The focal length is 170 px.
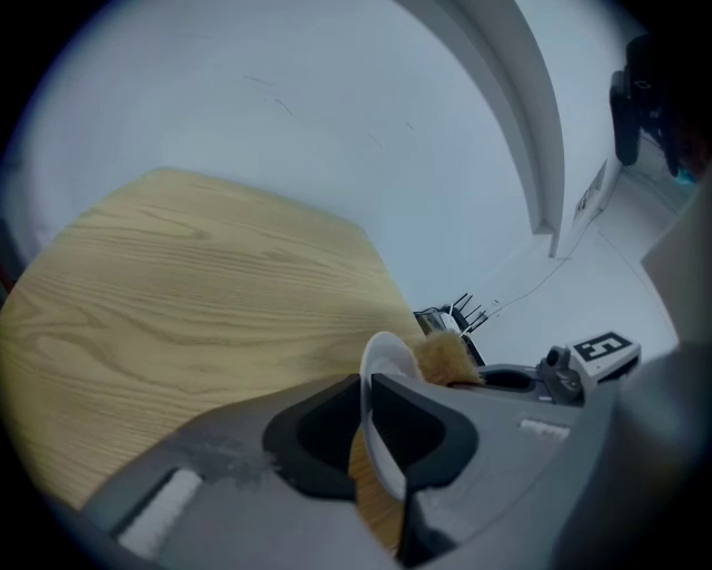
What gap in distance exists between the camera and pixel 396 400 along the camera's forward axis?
2.80 inches

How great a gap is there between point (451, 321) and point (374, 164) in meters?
1.075

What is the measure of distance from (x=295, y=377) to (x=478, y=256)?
110.7 cm

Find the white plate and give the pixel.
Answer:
(385,351)

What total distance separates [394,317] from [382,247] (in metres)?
0.415

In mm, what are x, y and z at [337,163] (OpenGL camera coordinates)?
(-55, 317, -368)

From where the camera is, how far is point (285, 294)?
18.7cm

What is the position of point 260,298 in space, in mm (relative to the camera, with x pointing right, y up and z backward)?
(-105, -12, -165)

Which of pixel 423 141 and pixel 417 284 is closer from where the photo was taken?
pixel 423 141

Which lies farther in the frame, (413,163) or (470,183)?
(470,183)

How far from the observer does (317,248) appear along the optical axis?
28.9cm

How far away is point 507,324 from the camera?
1310 mm

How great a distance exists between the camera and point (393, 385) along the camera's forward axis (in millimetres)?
80

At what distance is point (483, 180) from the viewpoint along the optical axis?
19.98 inches

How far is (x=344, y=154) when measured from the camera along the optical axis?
356 mm

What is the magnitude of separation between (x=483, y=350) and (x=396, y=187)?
5.889 feet

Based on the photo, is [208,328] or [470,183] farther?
[470,183]

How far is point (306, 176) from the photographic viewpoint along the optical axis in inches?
14.54
